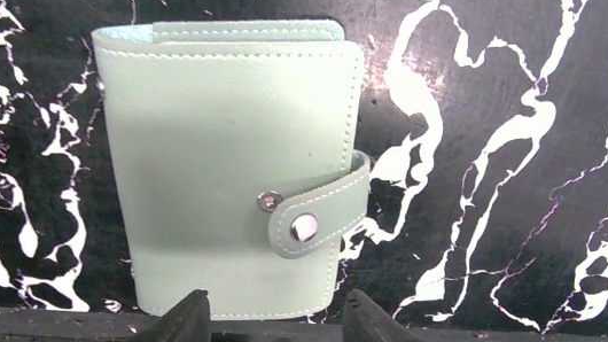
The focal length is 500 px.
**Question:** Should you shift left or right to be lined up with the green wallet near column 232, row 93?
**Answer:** left

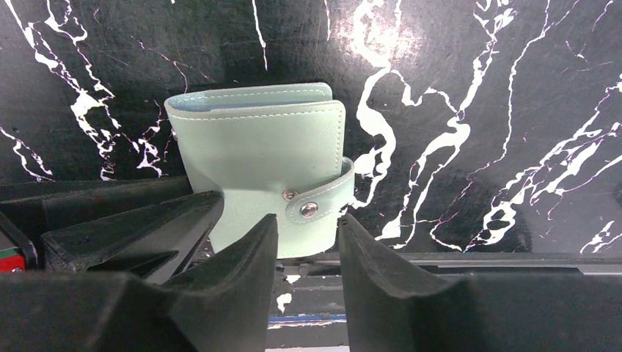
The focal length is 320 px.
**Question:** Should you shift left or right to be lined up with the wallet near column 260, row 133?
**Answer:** left

